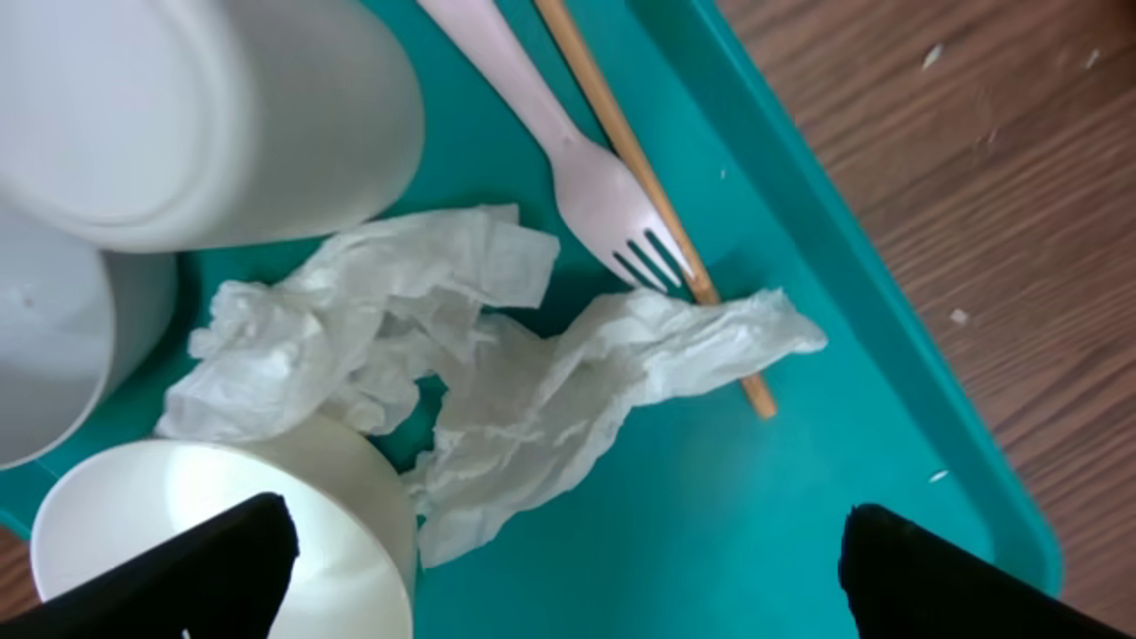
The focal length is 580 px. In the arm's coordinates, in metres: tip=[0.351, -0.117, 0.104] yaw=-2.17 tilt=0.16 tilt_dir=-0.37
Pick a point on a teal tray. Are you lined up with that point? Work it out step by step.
Teal tray: pixel (684, 549)
Spot straight below the gripper: (578, 344)
Error right in the image ≈ 0.043 m
Error up in the image ≈ -0.093 m
Image right, in the arm's axes = (cos(yaw), sin(yaw)) = (cos(-2.17), sin(-2.17)) = (-0.564, -0.826)
Image up, in the arm's axes = (-sin(yaw), cos(yaw)) = (0.826, -0.564)
Move = error right × image right + error up × image up = 0.043 × (-0.564, -0.826) + (-0.093) × (0.826, -0.564) = (-0.101, 0.017) m
Goal = tip + move = (0.351, -0.117) + (-0.101, 0.017) = (0.250, -0.100) m
Length of the move = √((-0.101)² + 0.017²) = 0.102 m
Lined up (within 0.02 m)? 0.102 ≥ 0.02, so no
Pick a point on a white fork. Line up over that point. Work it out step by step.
White fork: pixel (609, 213)
Spot straight below the gripper: (578, 344)
Error right in the image ≈ 0.009 m
Error up in the image ≈ 0.040 m
Image right, in the arm's axes = (cos(yaw), sin(yaw)) = (cos(-2.17), sin(-2.17)) = (-0.564, -0.826)
Image up, in the arm's axes = (-sin(yaw), cos(yaw)) = (0.826, -0.564)
Move = error right × image right + error up × image up = 0.009 × (-0.564, -0.826) + 0.040 × (0.826, -0.564) = (0.028, -0.030) m
Goal = tip + move = (0.351, -0.117) + (0.028, -0.030) = (0.379, -0.147) m
Length of the move = √(0.028² + (-0.030)²) = 0.041 m
Already lined up (within 0.02 m)? 0.041 ≥ 0.02, so no
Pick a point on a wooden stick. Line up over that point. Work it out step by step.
Wooden stick: pixel (586, 77)
Spot straight below the gripper: (578, 344)
Error right in the image ≈ 0.001 m
Error up in the image ≈ 0.078 m
Image right, in the arm's axes = (cos(yaw), sin(yaw)) = (cos(-2.17), sin(-2.17)) = (-0.564, -0.826)
Image up, in the arm's axes = (-sin(yaw), cos(yaw)) = (0.826, -0.564)
Move = error right × image right + error up × image up = 0.001 × (-0.564, -0.826) + 0.078 × (0.826, -0.564) = (0.064, -0.045) m
Goal = tip + move = (0.351, -0.117) + (0.064, -0.045) = (0.415, -0.162) m
Length of the move = √(0.064² + (-0.045)²) = 0.078 m
Already lined up (within 0.02 m)? 0.078 ≥ 0.02, so no
